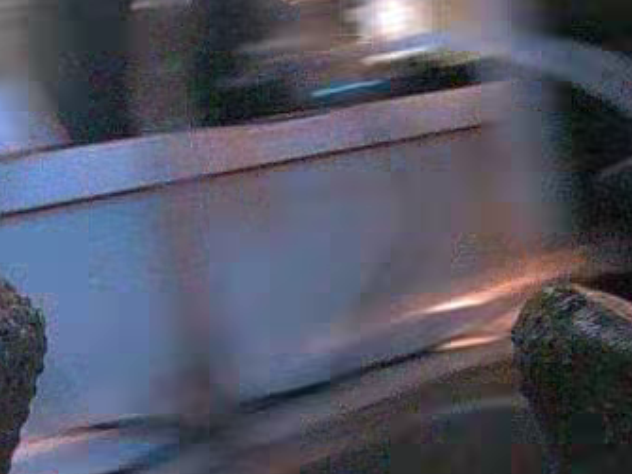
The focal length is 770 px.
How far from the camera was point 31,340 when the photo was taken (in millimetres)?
95

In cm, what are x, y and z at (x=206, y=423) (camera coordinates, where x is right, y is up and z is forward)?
(-8.0, -13.7, 54.7)

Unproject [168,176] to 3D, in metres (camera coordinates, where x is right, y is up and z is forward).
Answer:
(-0.105, 0.042, 0.533)

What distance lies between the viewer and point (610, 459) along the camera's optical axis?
84 millimetres

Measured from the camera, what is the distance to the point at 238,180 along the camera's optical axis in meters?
0.569

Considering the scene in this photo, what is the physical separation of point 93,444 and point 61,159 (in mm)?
194

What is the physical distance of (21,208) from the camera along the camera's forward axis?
0.478 meters

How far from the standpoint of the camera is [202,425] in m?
0.546

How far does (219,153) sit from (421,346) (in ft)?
0.821

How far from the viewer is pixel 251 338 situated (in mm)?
570

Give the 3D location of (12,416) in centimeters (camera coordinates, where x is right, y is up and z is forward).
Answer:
(-3.6, -2.2, 8.7)

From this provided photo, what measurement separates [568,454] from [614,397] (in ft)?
0.044

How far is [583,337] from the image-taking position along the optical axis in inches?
3.53

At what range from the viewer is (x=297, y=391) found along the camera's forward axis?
593 mm

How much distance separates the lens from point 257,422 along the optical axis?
56.7 centimetres
